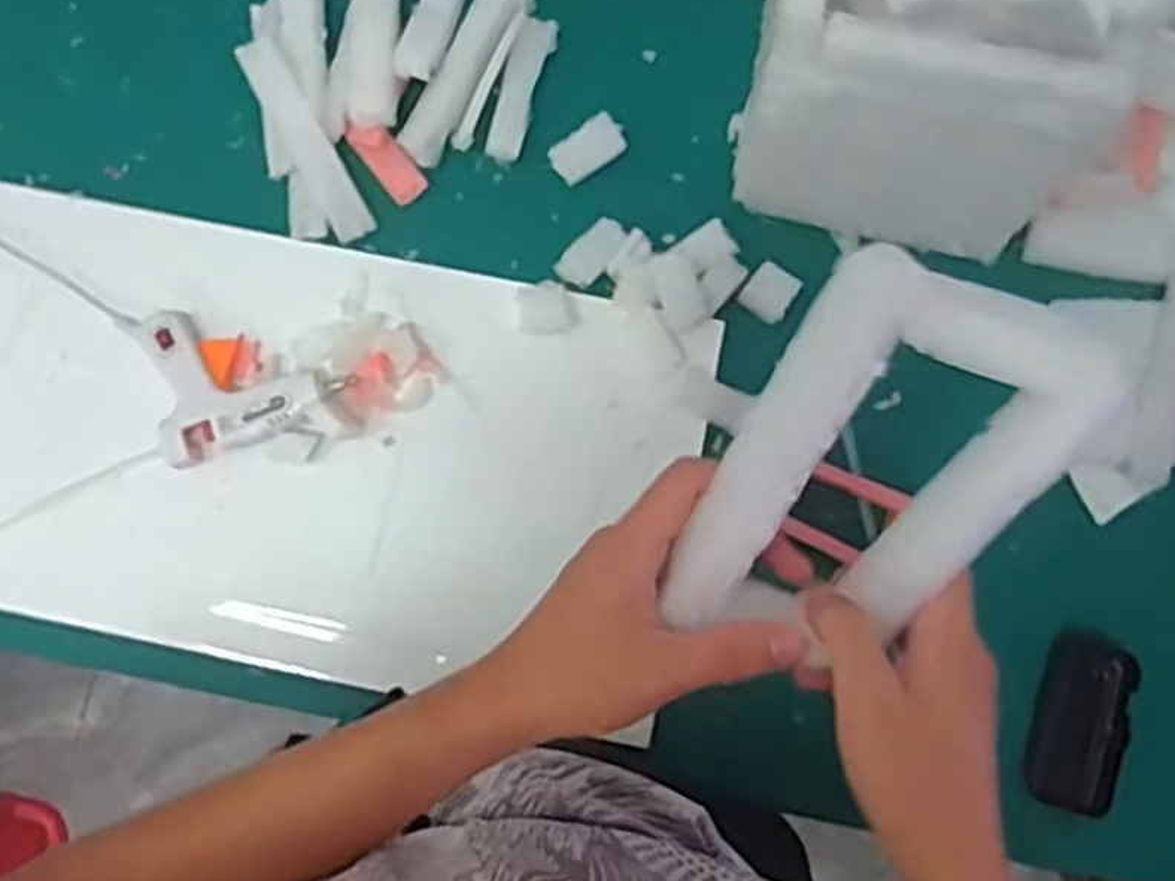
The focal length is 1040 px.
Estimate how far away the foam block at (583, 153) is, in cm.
78.5
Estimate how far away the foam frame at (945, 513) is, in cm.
39.7
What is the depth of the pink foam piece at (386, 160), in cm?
78.7
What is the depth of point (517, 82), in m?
0.782
